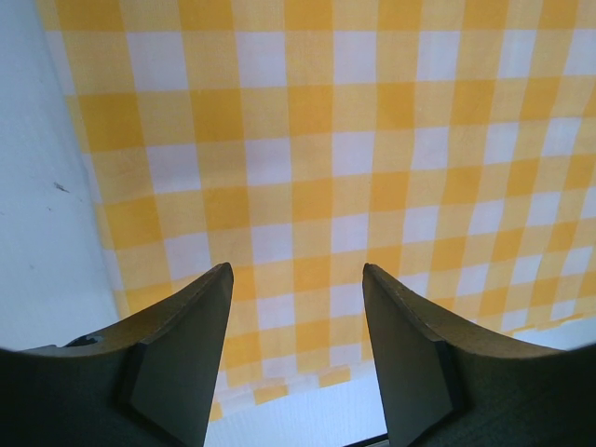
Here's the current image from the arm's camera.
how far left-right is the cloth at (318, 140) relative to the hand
Right 11 mm
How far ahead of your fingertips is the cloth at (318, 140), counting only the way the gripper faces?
87 mm
